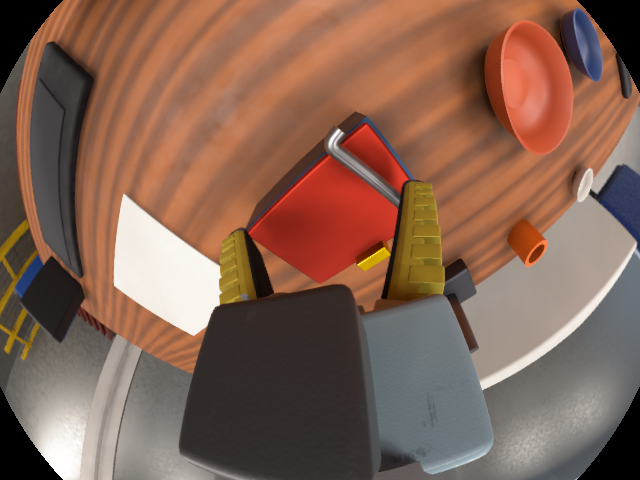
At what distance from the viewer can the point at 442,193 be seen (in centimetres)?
21.5

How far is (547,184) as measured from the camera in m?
0.190

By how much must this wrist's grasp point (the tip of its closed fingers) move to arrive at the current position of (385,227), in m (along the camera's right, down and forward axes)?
(0.053, 0.002, 0.034)

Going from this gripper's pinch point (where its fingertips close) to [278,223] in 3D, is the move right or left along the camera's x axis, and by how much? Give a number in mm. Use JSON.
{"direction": "left", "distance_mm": 37}

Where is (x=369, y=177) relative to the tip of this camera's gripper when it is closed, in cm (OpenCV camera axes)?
(2.8, -2.7, -1.5)

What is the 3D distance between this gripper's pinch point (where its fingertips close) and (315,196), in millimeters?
25

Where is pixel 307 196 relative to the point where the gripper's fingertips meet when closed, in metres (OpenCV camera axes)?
(-0.013, -0.020, 0.014)

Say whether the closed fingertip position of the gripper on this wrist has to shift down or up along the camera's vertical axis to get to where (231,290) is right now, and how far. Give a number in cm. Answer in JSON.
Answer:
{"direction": "down", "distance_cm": 3.7}

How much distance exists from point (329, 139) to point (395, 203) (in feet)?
0.206

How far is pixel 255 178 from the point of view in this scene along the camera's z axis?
0.205 meters

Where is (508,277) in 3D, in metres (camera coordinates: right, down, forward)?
(0.490, 0.098, 0.392)

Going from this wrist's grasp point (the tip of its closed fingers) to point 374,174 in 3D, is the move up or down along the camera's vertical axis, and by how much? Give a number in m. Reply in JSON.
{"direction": "up", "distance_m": 0.029}

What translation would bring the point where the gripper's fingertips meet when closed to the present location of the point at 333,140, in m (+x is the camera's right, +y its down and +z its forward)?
(0.004, -0.044, -0.029)

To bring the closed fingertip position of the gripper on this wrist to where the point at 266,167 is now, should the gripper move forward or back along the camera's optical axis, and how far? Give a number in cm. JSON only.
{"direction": "forward", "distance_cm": 5.6}

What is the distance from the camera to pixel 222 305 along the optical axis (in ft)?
0.134

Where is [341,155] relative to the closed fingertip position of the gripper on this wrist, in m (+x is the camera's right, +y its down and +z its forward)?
(0.009, -0.037, -0.024)

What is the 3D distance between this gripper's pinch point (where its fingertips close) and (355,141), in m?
0.058

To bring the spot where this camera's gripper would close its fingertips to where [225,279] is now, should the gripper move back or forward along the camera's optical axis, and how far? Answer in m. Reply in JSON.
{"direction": "back", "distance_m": 0.042}
